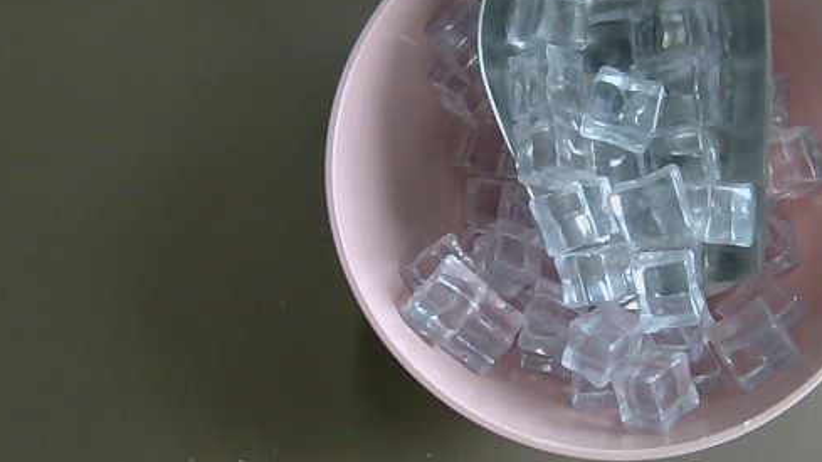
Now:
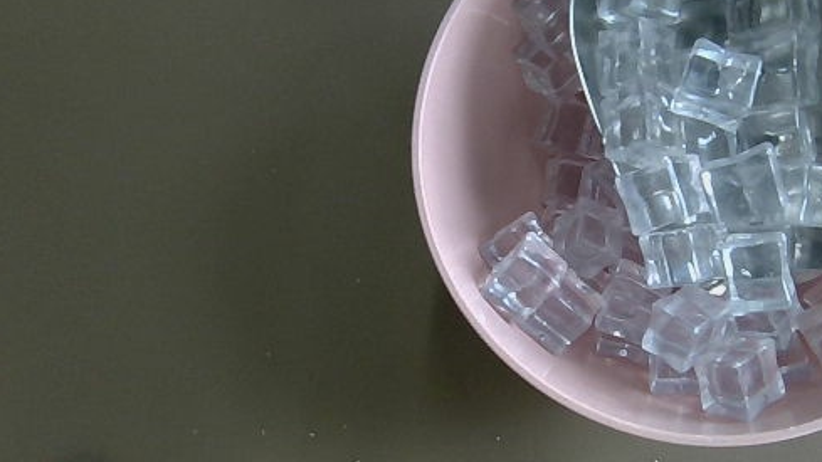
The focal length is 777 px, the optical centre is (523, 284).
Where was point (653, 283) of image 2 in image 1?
[569, 302]
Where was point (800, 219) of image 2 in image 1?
[706, 237]
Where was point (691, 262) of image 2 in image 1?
[604, 282]
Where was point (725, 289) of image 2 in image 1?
[638, 306]
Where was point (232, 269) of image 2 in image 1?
[153, 297]
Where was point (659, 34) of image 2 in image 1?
[567, 59]
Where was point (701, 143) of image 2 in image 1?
[612, 164]
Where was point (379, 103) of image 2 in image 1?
[297, 125]
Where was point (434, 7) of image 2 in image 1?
[350, 28]
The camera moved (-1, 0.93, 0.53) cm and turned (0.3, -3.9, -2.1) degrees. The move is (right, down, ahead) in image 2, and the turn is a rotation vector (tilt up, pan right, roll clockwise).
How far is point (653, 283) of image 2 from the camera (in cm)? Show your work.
Same point in image 1: (569, 302)
Lens distortion: small
Corrected for the turn = (569, 302) rotated by (-0.3, 3.9, 2.1) degrees = (622, 309)
Parallax in x = 622 - 653 = -31 px
Pixels from centre = 622 - 523 = 99 px
Depth = (focal length * move right - pixels from centre * move ahead) / parallax = (777 * (-1) - 99 * 0.53) / (-31) = (-777 - 52.47) / (-31) = -829.47 / (-31) = 26.8 cm
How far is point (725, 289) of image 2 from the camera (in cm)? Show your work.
Same point in image 1: (638, 306)
Lens distortion: small
Corrected for the turn = (638, 306) rotated by (-0.3, 3.9, 2.1) degrees = (692, 316)
Parallax in x = 692 - 725 = -33 px
Pixels from centre = 692 - 523 = 169 px
Depth = (focal length * move right - pixels from centre * move ahead) / parallax = (777 * (-1) - 169 * 0.53) / (-33) = (-777 - 89.57) / (-33) = -866.57 / (-33) = 26.3 cm
